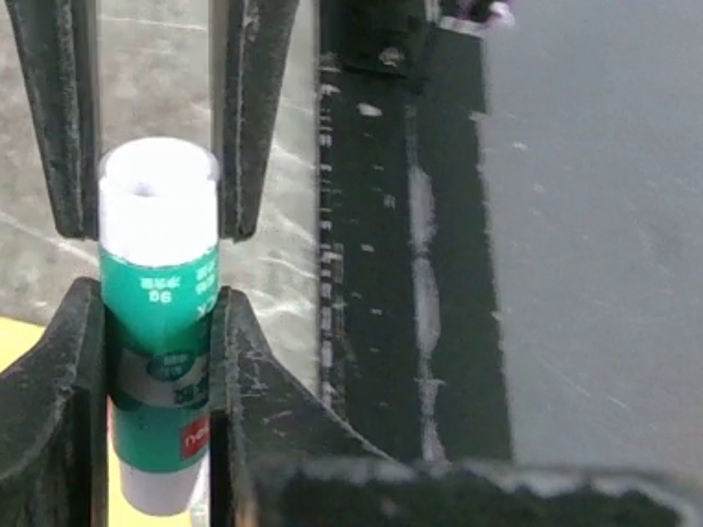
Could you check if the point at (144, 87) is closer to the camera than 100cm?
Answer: Yes
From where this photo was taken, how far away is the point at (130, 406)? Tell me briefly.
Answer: It's about 8.8cm away.
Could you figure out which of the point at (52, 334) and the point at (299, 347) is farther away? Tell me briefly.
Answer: the point at (299, 347)
